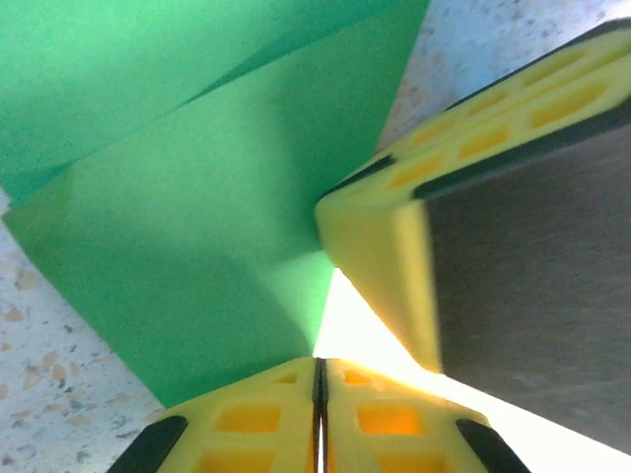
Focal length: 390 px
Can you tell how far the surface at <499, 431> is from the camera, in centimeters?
14.6cm
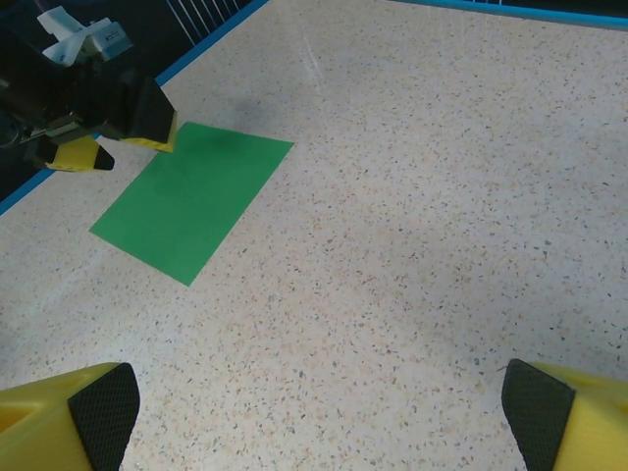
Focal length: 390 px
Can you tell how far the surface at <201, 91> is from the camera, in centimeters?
57.3cm
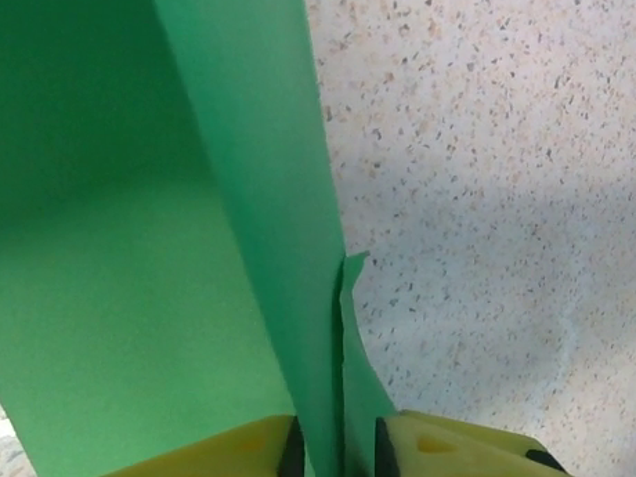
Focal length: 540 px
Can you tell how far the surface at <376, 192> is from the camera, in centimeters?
19.0cm
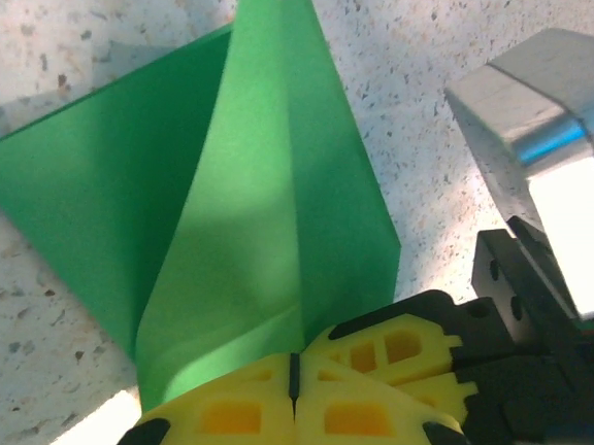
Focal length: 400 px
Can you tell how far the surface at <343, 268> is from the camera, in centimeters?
13.6cm
